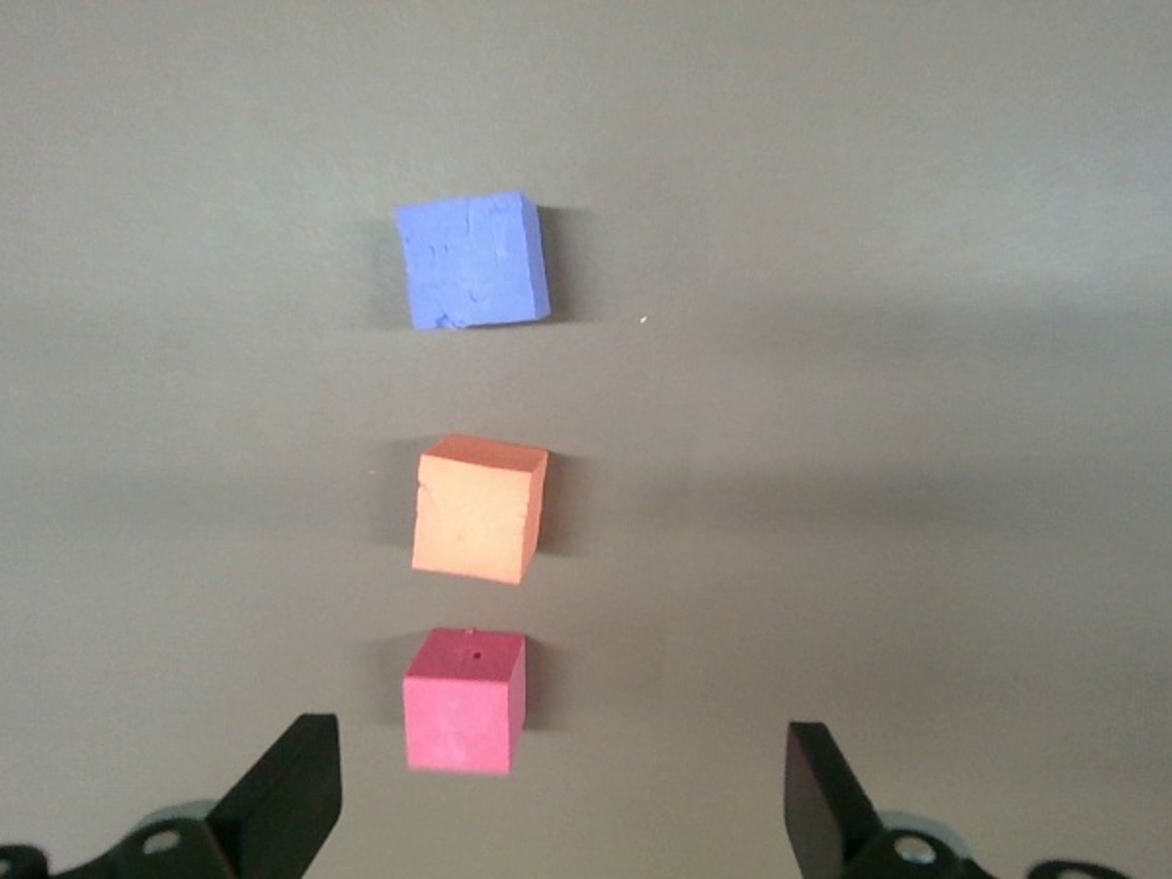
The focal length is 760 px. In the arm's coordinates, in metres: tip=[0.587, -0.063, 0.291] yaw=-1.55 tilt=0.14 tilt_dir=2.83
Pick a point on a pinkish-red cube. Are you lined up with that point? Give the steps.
Pinkish-red cube: pixel (463, 698)
Where the gripper would land: (615, 477)
Error right in the image ~ -0.085 m
Error up in the image ~ -0.114 m
Image right, in the arm's axes = (cos(yaw), sin(yaw)) = (cos(-1.55), sin(-1.55)) = (0.021, -1.000)
Image up, in the arm's axes = (-sin(yaw), cos(yaw)) = (1.000, 0.021)
Move = error right * image right + error up * image up = -0.085 * (0.021, -1.000) + (-0.114) * (1.000, 0.021) = (-0.116, 0.083) m
Goal = tip + move = (0.587, -0.063) + (-0.116, 0.083) = (0.471, 0.020) m
Distance to move = sqrt((-0.116)**2 + 0.083**2) = 0.143 m
Lined up (within 0.02 m)? 0.143 >= 0.02, so no
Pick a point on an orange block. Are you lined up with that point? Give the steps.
Orange block: pixel (483, 510)
Where the gripper would land: (615, 477)
Error right in the image ~ -0.066 m
Error up in the image ~ -0.005 m
Image right, in the arm's axes = (cos(yaw), sin(yaw)) = (cos(-1.55), sin(-1.55)) = (0.021, -1.000)
Image up, in the arm's axes = (-sin(yaw), cos(yaw)) = (1.000, 0.021)
Move = error right * image right + error up * image up = -0.066 * (0.021, -1.000) + (-0.005) * (1.000, 0.021) = (-0.006, 0.066) m
Goal = tip + move = (0.587, -0.063) + (-0.006, 0.066) = (0.581, 0.003) m
Distance to move = sqrt((-0.006)**2 + 0.066**2) = 0.066 m
Lined up (within 0.02 m)? 0.066 >= 0.02, so no
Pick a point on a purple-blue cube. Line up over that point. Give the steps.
Purple-blue cube: pixel (475, 262)
Where the gripper would land: (615, 477)
Error right in the image ~ -0.062 m
Error up in the image ~ 0.119 m
Image right, in the arm's axes = (cos(yaw), sin(yaw)) = (cos(-1.55), sin(-1.55)) = (0.021, -1.000)
Image up, in the arm's axes = (-sin(yaw), cos(yaw)) = (1.000, 0.021)
Move = error right * image right + error up * image up = -0.062 * (0.021, -1.000) + 0.119 * (1.000, 0.021) = (0.118, 0.064) m
Goal = tip + move = (0.587, -0.063) + (0.118, 0.064) = (0.705, 0.001) m
Distance to move = sqrt(0.118**2 + 0.064**2) = 0.134 m
Lined up to begin with (within 0.02 m)? 0.134 >= 0.02, so no
